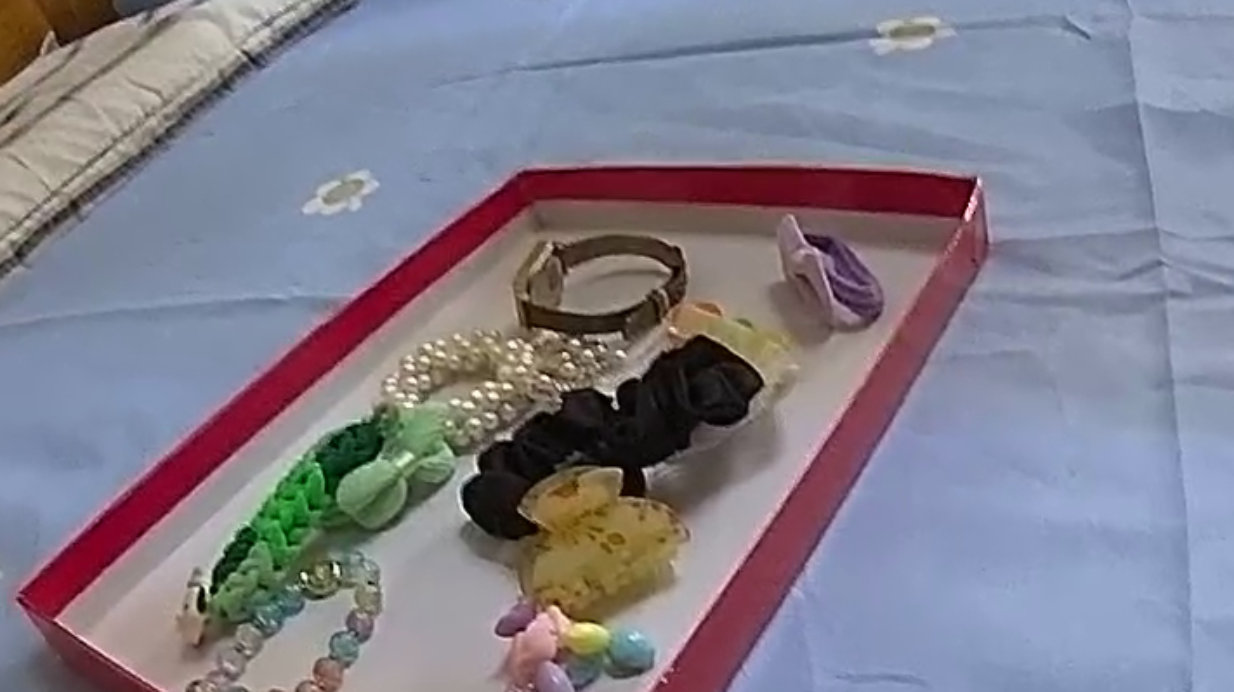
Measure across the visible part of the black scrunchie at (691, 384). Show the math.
Physical span ≈ 9.1 cm
Edge pixels: (464, 506), (759, 374)
Span in the image = √((759 − 464)² + (506 − 374)²) = 323 px
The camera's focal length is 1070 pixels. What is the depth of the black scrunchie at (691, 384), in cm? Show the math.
Distance from the camera = focal length × physical span ÷ span in the image = 1070 × 9.1 ÷ 323 = 30.1 cm
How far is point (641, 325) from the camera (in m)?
0.373
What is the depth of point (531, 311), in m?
0.381
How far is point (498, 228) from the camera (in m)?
0.454
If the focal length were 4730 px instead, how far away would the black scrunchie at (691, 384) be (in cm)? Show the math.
Distance from the camera = focal length × physical span ÷ span in the image = 4730 × 9.1 ÷ 323 = 133.3 cm
